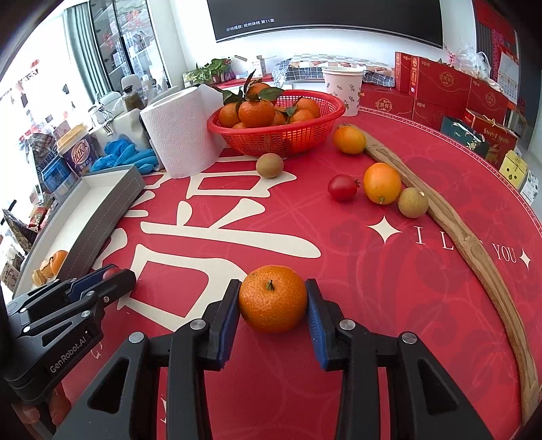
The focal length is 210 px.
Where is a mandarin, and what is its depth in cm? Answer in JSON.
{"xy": [273, 298], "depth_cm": 9.3}
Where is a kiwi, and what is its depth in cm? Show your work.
Position in the image: (269, 165)
Edges: (256, 166), (283, 166)
Size in pixels = 283 - 256 = 27 px
True size ≈ 2.6 cm
Depth = focal length · true size / size in pixels = 210 · 2.6 / 27 = 20.2 cm
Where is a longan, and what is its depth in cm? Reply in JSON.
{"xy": [412, 202], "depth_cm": 13.6}
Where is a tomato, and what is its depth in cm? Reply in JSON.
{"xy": [343, 187], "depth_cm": 16.0}
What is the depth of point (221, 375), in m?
0.099
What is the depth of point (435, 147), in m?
0.221
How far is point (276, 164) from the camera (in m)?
0.191
